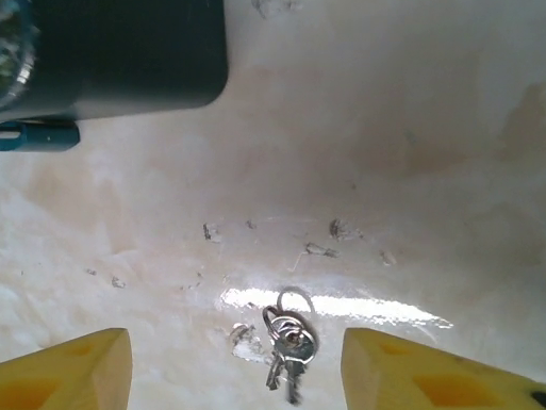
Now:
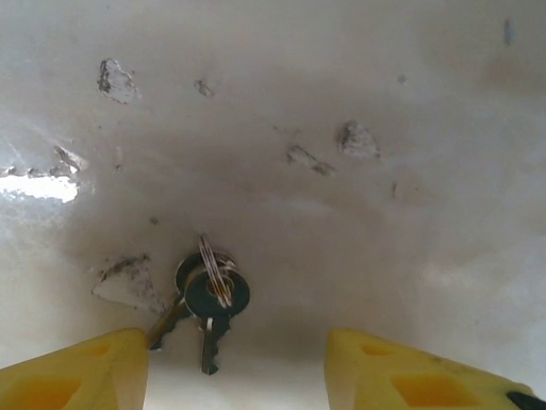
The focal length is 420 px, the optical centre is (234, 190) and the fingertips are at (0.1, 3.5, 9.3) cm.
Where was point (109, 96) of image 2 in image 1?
[211, 241]
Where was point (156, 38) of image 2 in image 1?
[222, 207]
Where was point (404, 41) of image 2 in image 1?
[345, 165]
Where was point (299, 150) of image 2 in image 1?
[312, 245]
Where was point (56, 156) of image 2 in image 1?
[197, 276]
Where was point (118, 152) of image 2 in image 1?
[223, 268]
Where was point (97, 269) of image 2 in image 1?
[231, 338]
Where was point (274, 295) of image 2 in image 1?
[333, 343]
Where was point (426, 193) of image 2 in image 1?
[409, 253]
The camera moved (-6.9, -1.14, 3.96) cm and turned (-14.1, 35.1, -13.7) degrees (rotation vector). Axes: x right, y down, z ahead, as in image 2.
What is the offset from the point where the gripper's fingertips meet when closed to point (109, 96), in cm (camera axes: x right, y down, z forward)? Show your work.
In image 1: (211, 241)
Lens distortion: small
Without the rotation = (211, 241) rotated by (14.1, -35.1, 13.7) degrees = (-98, 87)
Shift in x = -98 - 109 = -207 px
Pixels from centre = -98 - 234 = -332 px
Depth = (focal length * move right - pixels from centre * move ahead) / shift = (420 * (-6.9) - (-332) * 3.96) / (-207) = (-2898 - (-1314.72)) / (-207) = -1583.28 / (-207) = 7.6 cm
Right of the camera = (x - centre x) * depth / focal length = (109 - 234) * 7.6 / 420 = -2.3 cm
Down from the camera = (y - centre y) * depth / focal length = (96 - 190) * 7.6 / 420 = -1.7 cm
From the fingertips = (right, down, depth) - fingertips = (-2.3, -1.7, 7.6) - (0.1, 3.5, 9.3) = (-2.4, -5.2, -1.7) cm
Between the fingers? no
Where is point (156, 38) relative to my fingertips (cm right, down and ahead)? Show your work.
In image 1: (222, 207)
Lens distortion: small
Without the rotation = (222, 207) rotated by (14.1, -35.1, 13.7) degrees = (-73, 49)
Shift in x = -73 - 156 = -229 px
Pixels from centre = -73 - 234 = -307 px
Depth = (focal length * move right - pixels from centre * move ahead) / shift = (420 * (-6.9) - (-307) * 3.96) / (-229) = (-2898 - (-1215.72)) / (-229) = -1682.28 / (-229) = 7.3 cm
Right of the camera = (x - centre x) * depth / focal length = (156 - 234) * 7.3 / 420 = -1.4 cm
Down from the camera = (y - centre y) * depth / focal length = (38 - 190) * 7.3 / 420 = -2.6 cm
From the fingertips = (right, down, depth) - fingertips = (-1.4, -2.6, 7.3) - (0.1, 3.5, 9.3) = (-1.5, -6.1, -2.0) cm
Between the fingers? no
